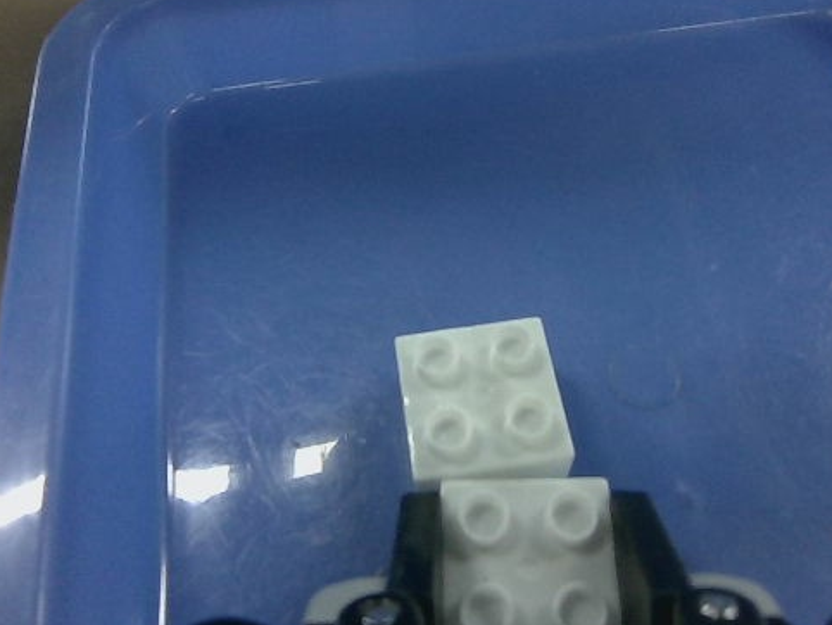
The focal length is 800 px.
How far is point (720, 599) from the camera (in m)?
0.113
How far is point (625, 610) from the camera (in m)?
0.139
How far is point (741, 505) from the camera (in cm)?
16.9
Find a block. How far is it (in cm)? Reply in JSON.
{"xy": [480, 387], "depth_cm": 16.5}
